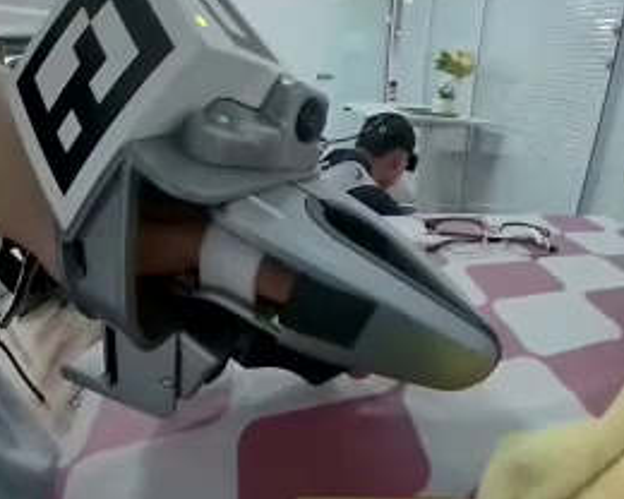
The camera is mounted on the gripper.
the point at (241,63) range from camera (m) ... 0.127
the point at (440,476) observed depth (m) ... 0.128
direct distance the point at (358,471)–the point at (440,406) (m) ... 0.055
closest to lens, the point at (382,313) or the point at (610,209) ... point at (382,313)
the point at (440,406) camera depth (m) ... 0.164
est. distance the point at (241,63) to the point at (382,313) (m) ... 0.093
the point at (570,380) depth value (m) ... 0.160
depth of the point at (358,471) (m) ... 0.141
